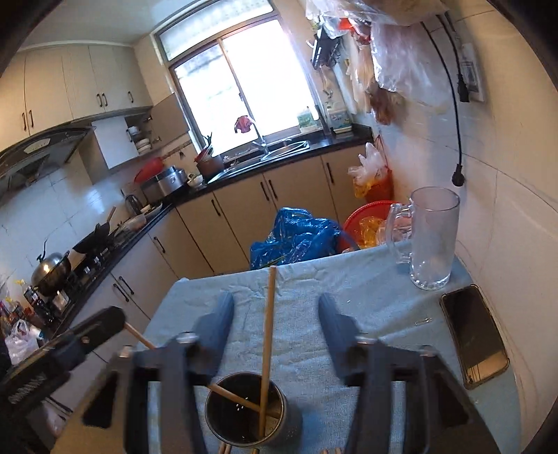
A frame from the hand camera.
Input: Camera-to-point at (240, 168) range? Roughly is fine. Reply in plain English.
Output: The camera sees the point at (240, 168) at a depth of 5 ft.
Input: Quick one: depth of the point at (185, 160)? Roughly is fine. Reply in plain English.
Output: The point at (185, 160) lies at roughly 6 ft from the camera.
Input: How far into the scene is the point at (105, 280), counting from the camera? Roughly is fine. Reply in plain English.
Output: The camera sees the point at (105, 280) at a depth of 3 ft.
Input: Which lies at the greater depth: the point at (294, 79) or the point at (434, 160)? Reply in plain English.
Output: Of the point at (294, 79) and the point at (434, 160), the camera is farther from the point at (294, 79).
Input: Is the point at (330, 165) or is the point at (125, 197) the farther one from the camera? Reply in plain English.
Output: Checking the point at (330, 165) against the point at (125, 197), the farther from the camera turns out to be the point at (125, 197).
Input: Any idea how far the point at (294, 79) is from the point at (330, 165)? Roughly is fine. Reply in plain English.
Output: The 3D distance between the point at (294, 79) and the point at (330, 165) comes to 3 ft.
